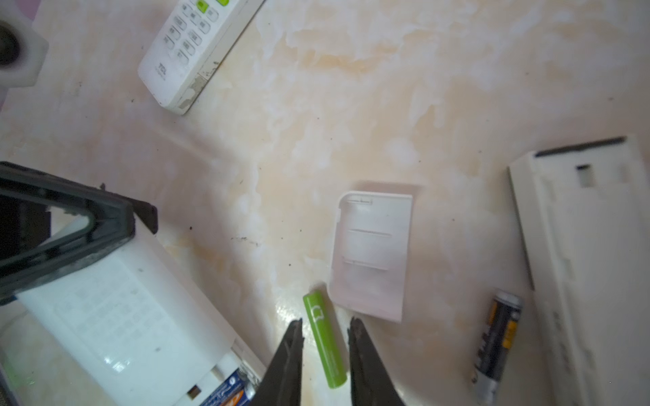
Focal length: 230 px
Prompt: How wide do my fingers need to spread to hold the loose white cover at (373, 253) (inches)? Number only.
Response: 1.5

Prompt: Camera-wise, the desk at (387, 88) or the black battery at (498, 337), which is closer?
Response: black battery

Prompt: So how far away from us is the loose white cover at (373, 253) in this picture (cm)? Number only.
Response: 12.1

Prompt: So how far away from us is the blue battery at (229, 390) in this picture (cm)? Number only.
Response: 11.9

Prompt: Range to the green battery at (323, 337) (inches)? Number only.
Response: 4.6

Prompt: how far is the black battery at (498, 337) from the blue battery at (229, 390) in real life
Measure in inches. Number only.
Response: 5.1

